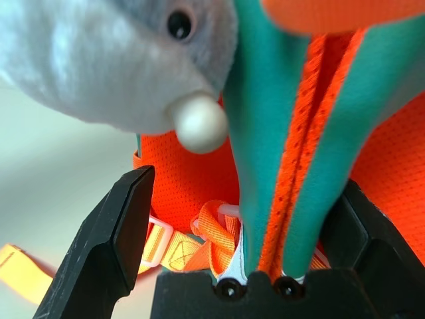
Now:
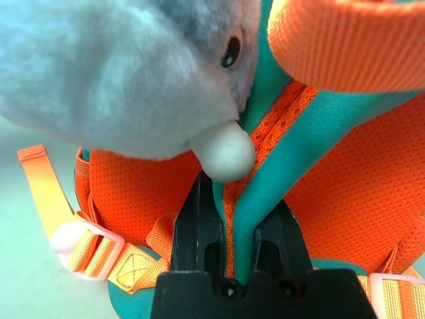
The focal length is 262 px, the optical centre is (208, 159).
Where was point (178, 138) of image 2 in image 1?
moved
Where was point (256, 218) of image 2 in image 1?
moved
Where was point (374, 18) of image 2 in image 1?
out of view
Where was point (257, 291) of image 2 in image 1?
on the gripper
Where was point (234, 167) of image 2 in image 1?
moved
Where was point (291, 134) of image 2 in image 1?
moved
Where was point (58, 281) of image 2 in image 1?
out of view
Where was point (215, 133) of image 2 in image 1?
moved
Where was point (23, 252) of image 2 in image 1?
out of view
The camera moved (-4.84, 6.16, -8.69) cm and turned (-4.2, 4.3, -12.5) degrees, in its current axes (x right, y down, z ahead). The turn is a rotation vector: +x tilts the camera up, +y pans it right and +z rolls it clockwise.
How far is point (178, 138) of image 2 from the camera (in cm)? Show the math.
Same point in image 1: it moved, so can't triangulate
Depth by eye ≈ 7.7 cm
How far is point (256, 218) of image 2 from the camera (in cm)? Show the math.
Same point in image 1: it moved, so can't triangulate
Depth by eye ≈ 8.4 cm
